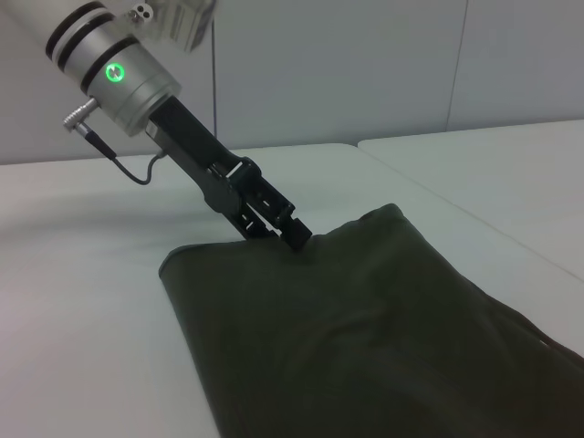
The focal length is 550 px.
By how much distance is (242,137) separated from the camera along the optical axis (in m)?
0.808

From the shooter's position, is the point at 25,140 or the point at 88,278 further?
the point at 25,140

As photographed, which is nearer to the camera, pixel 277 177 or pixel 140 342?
pixel 140 342

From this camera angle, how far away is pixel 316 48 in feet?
2.613

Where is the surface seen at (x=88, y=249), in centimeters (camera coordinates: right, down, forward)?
(-19.2, 2.7, 51.0)

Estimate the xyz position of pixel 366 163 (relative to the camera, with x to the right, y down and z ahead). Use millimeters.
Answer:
(96, -78, 766)

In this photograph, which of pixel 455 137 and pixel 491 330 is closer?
pixel 491 330

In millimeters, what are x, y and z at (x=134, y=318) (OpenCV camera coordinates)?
(-121, 73, 413)

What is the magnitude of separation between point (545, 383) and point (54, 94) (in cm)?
62.8

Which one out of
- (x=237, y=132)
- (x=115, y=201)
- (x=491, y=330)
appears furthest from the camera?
(x=237, y=132)

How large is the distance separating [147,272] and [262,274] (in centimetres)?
9.9

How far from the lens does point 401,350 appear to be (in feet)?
1.246

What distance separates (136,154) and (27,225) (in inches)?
9.42

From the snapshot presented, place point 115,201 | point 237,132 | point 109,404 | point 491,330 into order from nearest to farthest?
point 109,404
point 491,330
point 115,201
point 237,132

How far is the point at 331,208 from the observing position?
0.614 m

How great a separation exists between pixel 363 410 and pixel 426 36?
0.681m

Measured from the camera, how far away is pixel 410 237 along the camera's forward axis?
54.2 centimetres

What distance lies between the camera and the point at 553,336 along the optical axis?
1.326 feet

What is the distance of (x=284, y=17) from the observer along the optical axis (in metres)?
0.760

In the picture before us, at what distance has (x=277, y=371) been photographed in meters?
0.356

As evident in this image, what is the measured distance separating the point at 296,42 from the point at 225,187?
0.387 metres

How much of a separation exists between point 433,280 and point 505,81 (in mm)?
618

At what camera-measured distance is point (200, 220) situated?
0.574 m
